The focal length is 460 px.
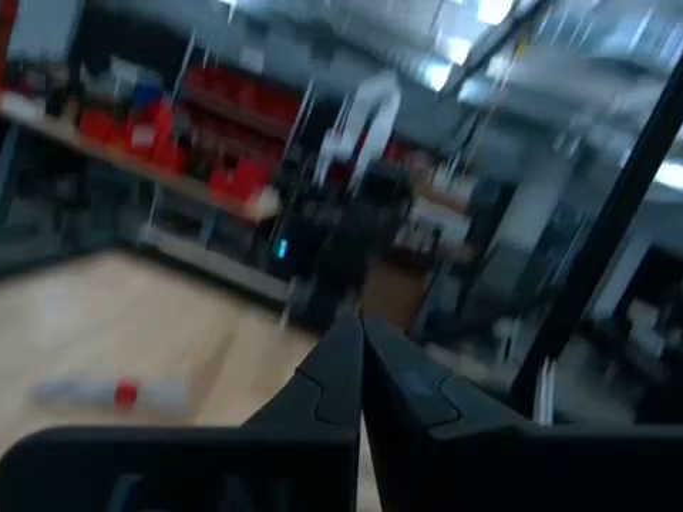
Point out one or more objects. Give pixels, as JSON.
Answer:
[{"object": "red tie", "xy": [125, 393]}]

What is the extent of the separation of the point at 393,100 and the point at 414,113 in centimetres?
224.5

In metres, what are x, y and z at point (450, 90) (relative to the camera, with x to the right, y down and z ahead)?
(1.046, -1.601, 4.502)

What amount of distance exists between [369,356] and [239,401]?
45.5 centimetres

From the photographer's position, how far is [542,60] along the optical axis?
4234 millimetres

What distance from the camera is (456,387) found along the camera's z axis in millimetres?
71

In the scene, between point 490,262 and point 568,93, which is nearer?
point 490,262

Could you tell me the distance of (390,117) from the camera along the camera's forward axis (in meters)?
2.466

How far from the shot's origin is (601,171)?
4307 mm

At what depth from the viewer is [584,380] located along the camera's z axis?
456.4 cm

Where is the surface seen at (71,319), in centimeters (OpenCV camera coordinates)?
(-31.2, 7.3, 51.6)

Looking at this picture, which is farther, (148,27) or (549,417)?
(148,27)

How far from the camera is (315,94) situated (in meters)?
4.830

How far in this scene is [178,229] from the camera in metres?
4.950

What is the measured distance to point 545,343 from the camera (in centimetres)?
77.7

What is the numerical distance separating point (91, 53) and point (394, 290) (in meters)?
4.712

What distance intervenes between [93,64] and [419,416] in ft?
20.123

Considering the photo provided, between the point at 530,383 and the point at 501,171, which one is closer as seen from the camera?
the point at 530,383
